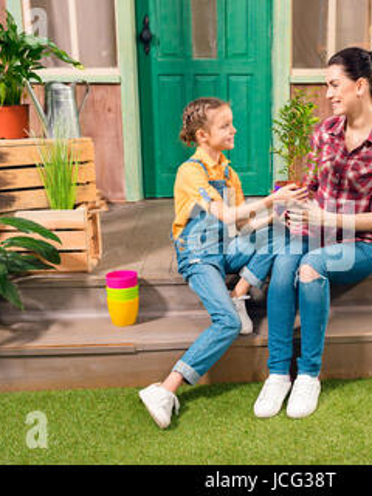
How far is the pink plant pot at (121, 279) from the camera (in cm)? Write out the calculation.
Edge pixels: (105, 280), (138, 278)
True size ≈ 13.1 cm
Size in the image = √((138 - 105)² + (280 - 278)²) = 33 px
Focal length ≈ 650 px
Depth = focal length × true size / size in the image = 650 × 13.1 / 33 = 258.0 cm
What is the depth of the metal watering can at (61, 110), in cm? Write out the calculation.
Edge pixels: (25, 88), (90, 88)
True size ≈ 31.2 cm
Size in the image = 90 - 25 = 65 px
Depth = focal length × true size / size in the image = 650 × 31.2 / 65 = 312.0 cm
